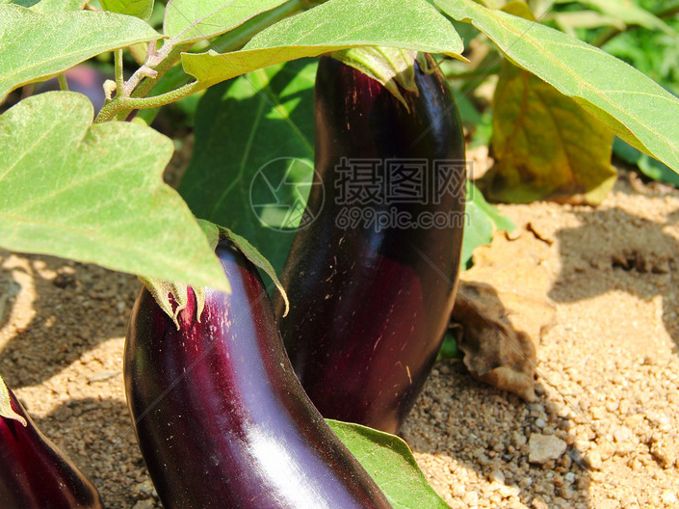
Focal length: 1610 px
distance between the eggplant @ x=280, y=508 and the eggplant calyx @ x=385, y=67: 19.0 centimetres
